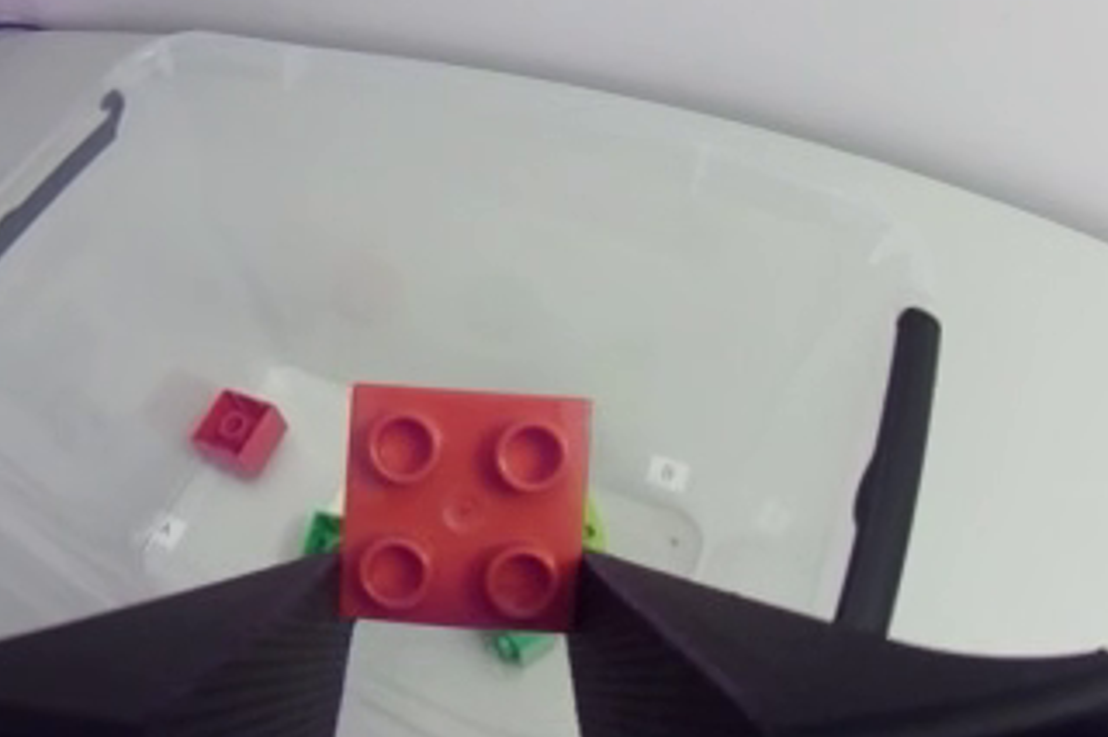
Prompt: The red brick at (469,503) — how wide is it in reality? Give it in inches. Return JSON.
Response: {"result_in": 1.2}

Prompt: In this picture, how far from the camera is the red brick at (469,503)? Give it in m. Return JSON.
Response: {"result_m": 0.101}

